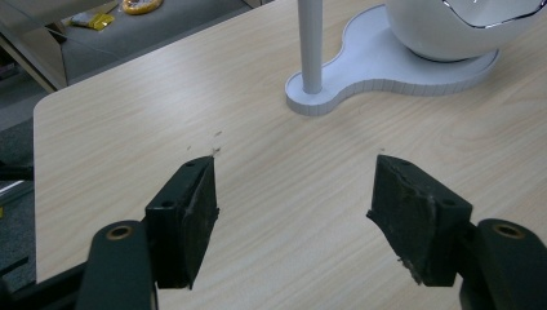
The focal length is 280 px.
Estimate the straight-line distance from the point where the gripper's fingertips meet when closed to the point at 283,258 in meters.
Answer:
0.13

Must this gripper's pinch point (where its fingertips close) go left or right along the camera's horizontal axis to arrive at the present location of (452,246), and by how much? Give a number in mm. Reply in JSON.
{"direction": "right", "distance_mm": 35}

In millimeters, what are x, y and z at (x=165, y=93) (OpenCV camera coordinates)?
(-136, -78, 351)

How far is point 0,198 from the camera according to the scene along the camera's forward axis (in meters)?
1.06

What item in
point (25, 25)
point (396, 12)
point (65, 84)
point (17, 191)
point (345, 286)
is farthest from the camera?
point (65, 84)

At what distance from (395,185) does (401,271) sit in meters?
0.15

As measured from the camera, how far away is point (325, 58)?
0.35 metres

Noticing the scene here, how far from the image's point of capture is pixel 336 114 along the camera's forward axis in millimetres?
297

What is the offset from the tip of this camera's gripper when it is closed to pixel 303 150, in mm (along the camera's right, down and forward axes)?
(20, -12, 161)

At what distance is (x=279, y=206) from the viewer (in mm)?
243

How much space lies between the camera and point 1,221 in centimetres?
102.3

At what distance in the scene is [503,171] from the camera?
0.781 feet

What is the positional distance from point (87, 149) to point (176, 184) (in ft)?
0.96

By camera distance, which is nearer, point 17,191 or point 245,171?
point 245,171

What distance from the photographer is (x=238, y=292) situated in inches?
8.10

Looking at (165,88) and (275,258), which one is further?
(165,88)

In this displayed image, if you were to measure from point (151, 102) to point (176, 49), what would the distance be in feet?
0.36

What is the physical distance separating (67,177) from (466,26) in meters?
0.41

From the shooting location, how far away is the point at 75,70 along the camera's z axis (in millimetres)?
1545

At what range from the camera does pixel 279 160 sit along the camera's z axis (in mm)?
271

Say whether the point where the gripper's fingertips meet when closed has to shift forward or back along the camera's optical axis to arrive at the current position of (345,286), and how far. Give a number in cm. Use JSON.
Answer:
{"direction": "forward", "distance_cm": 8.7}

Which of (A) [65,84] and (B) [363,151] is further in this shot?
(A) [65,84]

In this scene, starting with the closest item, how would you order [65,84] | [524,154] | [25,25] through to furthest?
[524,154] → [25,25] → [65,84]

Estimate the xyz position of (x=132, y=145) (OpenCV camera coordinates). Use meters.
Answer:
(-0.155, -0.011, 0.306)

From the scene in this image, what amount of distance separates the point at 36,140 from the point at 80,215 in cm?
14.1

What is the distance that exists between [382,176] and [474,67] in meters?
0.29

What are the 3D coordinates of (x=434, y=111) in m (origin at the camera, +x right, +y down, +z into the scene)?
(0.164, -0.045, 0.285)
